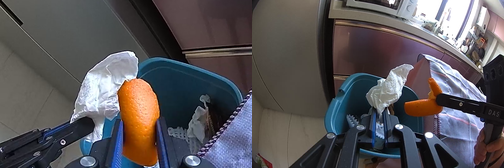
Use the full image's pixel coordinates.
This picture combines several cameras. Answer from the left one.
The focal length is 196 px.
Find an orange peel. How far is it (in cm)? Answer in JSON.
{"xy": [139, 120], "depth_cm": 12.0}
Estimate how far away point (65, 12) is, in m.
0.542
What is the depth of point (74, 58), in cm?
78.4
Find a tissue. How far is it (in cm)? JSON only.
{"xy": [105, 92], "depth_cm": 18.3}
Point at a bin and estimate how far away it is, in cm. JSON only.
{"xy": [181, 86], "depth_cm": 29.0}
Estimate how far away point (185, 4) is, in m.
0.480
